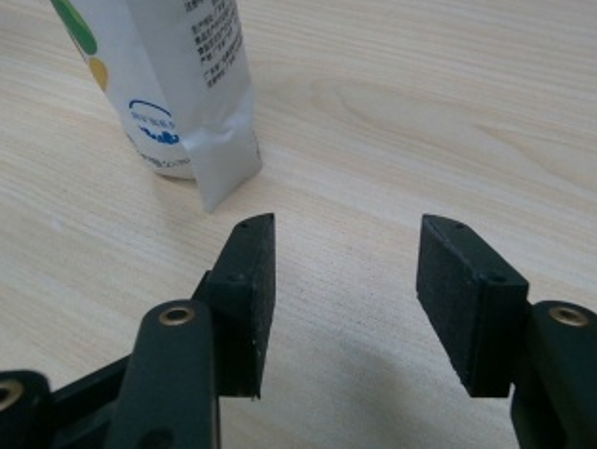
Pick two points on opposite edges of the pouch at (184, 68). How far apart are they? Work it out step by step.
Physical span ~ 4.7 cm
Opposite edges: (114, 109), (243, 35)
Apparent span = sqrt((243 - 114)**2 + (109 - 35)**2) = 149 px
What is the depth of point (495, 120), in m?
0.19
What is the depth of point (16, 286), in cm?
13.9
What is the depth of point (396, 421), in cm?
11.3
